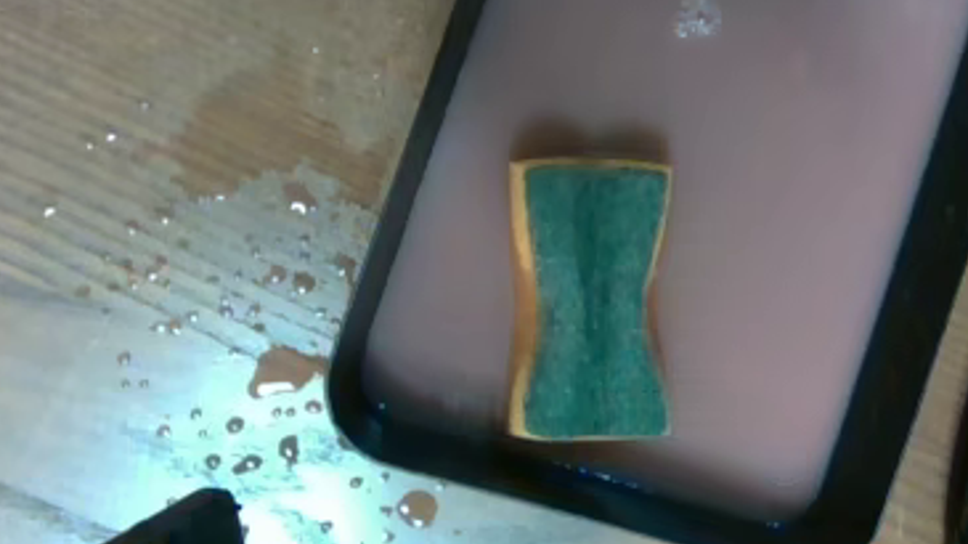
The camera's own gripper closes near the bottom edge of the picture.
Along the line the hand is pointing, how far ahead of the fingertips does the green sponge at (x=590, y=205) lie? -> ~0.184 meters
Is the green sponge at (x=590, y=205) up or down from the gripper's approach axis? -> down
